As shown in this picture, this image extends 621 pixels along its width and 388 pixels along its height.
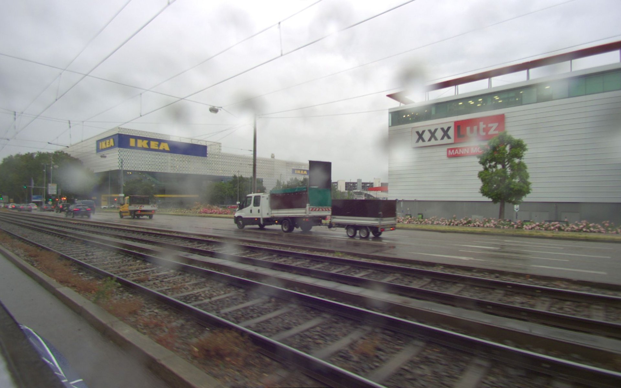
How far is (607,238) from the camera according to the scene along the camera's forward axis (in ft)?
47.4

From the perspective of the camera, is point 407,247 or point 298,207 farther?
point 298,207

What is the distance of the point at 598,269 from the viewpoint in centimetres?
743

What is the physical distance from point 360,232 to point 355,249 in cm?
80

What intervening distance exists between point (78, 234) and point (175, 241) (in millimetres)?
6091

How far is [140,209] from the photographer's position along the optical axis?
1254 inches

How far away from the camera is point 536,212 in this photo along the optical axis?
187 feet

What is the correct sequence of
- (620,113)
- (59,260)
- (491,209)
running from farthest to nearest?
(491,209)
(620,113)
(59,260)

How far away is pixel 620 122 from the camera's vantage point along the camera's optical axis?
163 feet

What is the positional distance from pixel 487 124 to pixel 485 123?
530 millimetres

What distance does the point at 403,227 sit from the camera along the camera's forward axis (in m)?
14.7

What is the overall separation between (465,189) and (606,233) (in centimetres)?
5263

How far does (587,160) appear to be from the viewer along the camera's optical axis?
171 feet

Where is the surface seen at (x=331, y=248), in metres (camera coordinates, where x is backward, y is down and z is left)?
(-17.25, 2.91, -1.35)

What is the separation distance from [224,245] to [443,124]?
2596 inches

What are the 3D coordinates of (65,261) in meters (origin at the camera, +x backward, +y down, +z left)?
(-8.33, 1.71, 6.21)

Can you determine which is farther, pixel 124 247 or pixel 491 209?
pixel 491 209

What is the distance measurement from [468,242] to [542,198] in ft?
183

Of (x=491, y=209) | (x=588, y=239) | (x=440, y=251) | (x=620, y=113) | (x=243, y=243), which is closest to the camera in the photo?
(x=440, y=251)

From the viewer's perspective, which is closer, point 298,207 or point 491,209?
point 298,207

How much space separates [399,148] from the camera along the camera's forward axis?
74.6m

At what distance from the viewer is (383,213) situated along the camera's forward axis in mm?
14049

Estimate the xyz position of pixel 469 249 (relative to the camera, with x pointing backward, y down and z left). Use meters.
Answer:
(-10.79, 1.83, -5.49)
